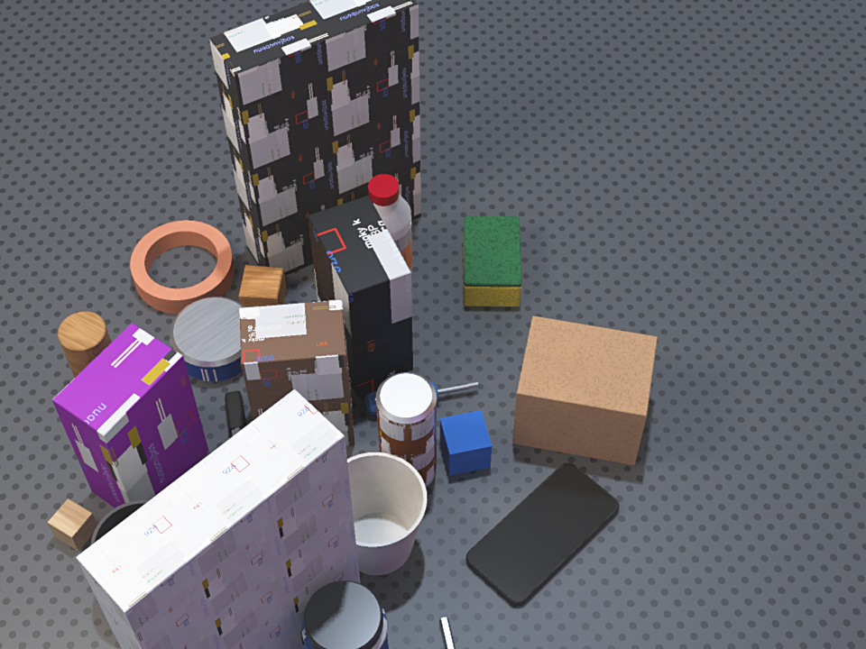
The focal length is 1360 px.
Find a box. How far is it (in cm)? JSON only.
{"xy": [298, 359], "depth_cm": 117.9}
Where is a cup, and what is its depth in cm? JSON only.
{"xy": [384, 510], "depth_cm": 126.0}
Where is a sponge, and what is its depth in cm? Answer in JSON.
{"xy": [492, 261], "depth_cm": 138.7}
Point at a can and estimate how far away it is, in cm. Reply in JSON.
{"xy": [209, 338], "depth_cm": 133.9}
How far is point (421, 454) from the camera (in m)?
1.223
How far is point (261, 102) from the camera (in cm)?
121.7
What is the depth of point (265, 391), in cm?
121.6
